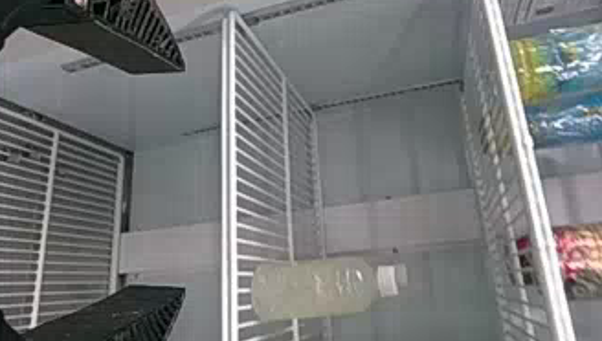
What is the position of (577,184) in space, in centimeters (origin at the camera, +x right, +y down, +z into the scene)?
(43.2, 2.1, 59.3)

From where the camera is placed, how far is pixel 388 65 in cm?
63.1

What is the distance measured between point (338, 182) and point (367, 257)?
150 mm

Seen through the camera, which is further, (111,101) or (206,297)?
(206,297)

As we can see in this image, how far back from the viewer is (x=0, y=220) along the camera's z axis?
2.197ft

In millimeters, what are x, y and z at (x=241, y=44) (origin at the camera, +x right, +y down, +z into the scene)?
(-76, -163, 524)

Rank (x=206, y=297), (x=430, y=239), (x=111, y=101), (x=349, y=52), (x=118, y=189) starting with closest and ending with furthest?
(x=349, y=52) < (x=430, y=239) < (x=111, y=101) < (x=206, y=297) < (x=118, y=189)

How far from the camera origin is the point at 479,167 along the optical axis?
2.061ft

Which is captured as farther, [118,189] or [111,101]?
[118,189]

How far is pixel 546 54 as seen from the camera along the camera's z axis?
14.06 inches

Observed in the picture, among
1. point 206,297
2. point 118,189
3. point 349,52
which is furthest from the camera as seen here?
point 118,189

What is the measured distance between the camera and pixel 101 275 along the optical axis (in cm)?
84.2

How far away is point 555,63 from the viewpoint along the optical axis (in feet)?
1.161

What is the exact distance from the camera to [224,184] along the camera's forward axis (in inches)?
16.43

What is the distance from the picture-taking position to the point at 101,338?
0.121m

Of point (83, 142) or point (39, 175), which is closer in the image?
point (39, 175)

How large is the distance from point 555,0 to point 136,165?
0.859 m

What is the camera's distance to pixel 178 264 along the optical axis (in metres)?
0.815

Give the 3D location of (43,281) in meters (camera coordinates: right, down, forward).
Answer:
(-0.455, 0.197, 0.727)

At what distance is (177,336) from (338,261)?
513 millimetres

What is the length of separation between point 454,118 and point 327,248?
1.073 ft

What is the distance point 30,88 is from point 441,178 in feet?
2.281

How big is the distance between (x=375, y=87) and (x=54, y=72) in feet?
1.654
